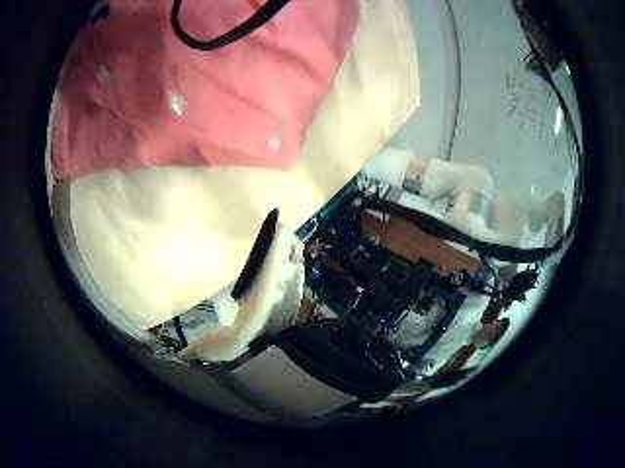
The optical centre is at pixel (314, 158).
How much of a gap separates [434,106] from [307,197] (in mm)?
1067

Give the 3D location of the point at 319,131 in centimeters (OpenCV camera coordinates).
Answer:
(0.6, -3.8, 20.9)

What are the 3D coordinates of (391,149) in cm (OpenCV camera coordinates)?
(19.8, -2.3, 35.5)

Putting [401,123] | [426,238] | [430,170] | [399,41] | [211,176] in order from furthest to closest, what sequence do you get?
[426,238]
[401,123]
[399,41]
[430,170]
[211,176]

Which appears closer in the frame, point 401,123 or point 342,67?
point 342,67

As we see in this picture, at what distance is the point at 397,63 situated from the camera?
0.312 m

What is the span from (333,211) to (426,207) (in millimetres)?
1415

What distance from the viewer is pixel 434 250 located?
102.4 centimetres

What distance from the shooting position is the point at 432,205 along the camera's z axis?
1.178 metres

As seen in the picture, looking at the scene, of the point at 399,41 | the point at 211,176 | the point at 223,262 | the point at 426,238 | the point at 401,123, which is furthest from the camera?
the point at 426,238

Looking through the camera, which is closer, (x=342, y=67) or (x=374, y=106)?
(x=342, y=67)

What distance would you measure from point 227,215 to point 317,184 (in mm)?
139

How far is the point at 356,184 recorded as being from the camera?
398 mm

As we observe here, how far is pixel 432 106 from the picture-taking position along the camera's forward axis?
793 millimetres

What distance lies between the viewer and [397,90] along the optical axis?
341 mm

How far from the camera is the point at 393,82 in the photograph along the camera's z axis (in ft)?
1.044

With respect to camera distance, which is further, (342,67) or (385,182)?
(385,182)

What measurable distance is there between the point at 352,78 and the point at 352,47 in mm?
55

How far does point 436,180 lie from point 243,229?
0.352 metres

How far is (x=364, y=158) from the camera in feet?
1.017

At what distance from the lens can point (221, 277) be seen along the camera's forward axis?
0.522 feet

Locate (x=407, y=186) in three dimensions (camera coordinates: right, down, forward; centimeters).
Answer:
(20.8, 6.3, 29.6)

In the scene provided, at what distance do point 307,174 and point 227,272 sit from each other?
0.199 metres
